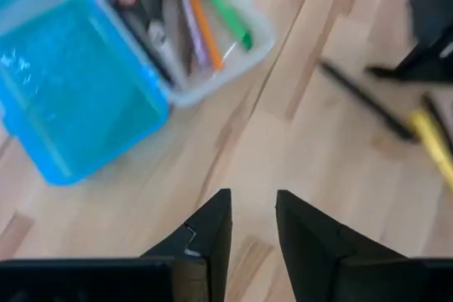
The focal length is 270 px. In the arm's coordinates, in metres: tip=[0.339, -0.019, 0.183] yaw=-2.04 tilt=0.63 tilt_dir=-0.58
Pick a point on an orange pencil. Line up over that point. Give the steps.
Orange pencil: pixel (213, 50)
Spot straight below the gripper: (226, 218)
Gap right in the picture ≈ -0.017 m
Gap up in the picture ≈ 0.186 m
Picture right, in the arm's axes = (cos(yaw), sin(yaw)) = (cos(-2.04), sin(-2.04)) = (-0.452, -0.892)
Picture up, in the arm's axes = (-sin(yaw), cos(yaw)) = (0.892, -0.452)
Move = gap right × picture right + gap up × picture up = -0.017 × (-0.452, -0.892) + 0.186 × (0.892, -0.452) = (0.174, -0.069) m
New position = tip + move = (0.339, -0.019) + (0.174, -0.069) = (0.513, -0.088) m
Length of the move = √(0.174² + (-0.069)²) = 0.187 m
Lined up before moving (within 0.02 m)? 0.187 ≥ 0.02, so no
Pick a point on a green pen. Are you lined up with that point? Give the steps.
Green pen: pixel (241, 30)
Spot straight below the gripper: (226, 218)
Gap right in the picture ≈ 0.014 m
Gap up in the picture ≈ 0.209 m
Picture right, in the arm's axes = (cos(yaw), sin(yaw)) = (cos(-2.04), sin(-2.04)) = (-0.452, -0.892)
Picture up, in the arm's axes = (-sin(yaw), cos(yaw)) = (0.892, -0.452)
Move = gap right × picture right + gap up × picture up = 0.014 × (-0.452, -0.892) + 0.209 × (0.892, -0.452) = (0.180, -0.107) m
New position = tip + move = (0.339, -0.019) + (0.180, -0.107) = (0.519, -0.126) m
Length of the move = √(0.180² + (-0.107)²) = 0.209 m
Lined up (within 0.02 m)? 0.209 ≥ 0.02, so no
